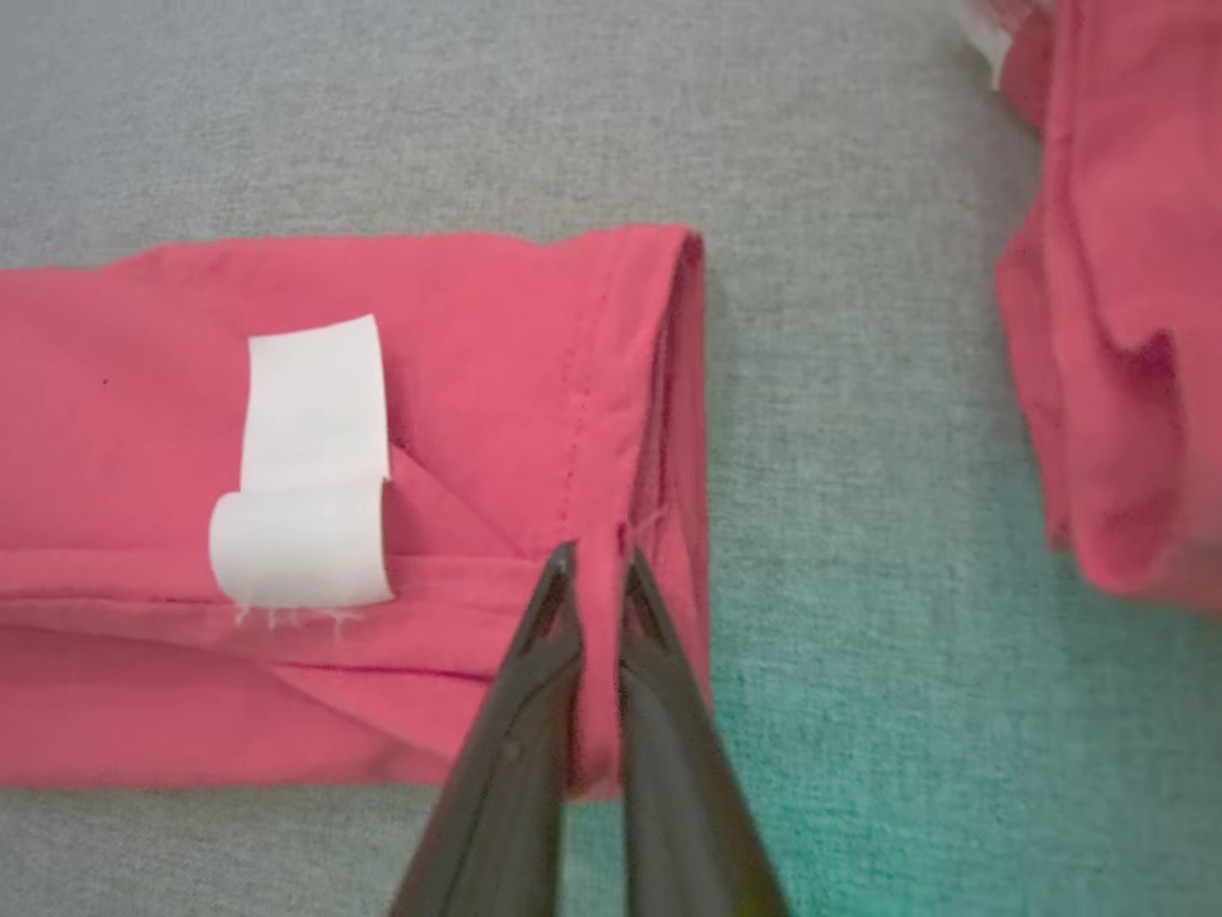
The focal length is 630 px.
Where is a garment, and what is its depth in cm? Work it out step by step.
Position in the image: (18, 645)
Endpoints: (239, 241), (239, 782)
Size in the image = 782 − 241 = 541 px
Actual size ≈ 12.0 cm
Depth = focal length × actual size / size in the image = 630 × 12.0 / 541 = 14.0 cm
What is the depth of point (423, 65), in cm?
16.7
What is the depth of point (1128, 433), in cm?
6.9
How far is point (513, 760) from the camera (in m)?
0.067
